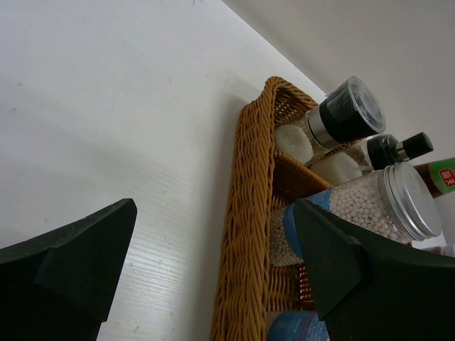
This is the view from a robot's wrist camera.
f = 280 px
Relative to the TCP, is the wicker tray at (269, 179) off to the right?
Yes.

Estimate how much forward motion is left before the fingertips draw level with the round black cap at (419, 145).
Around 5.5in.

If we only count the gripper's forward direction, how far is the slim red sauce bottle at (438, 173) from the fingertips?
Around 4.8in.

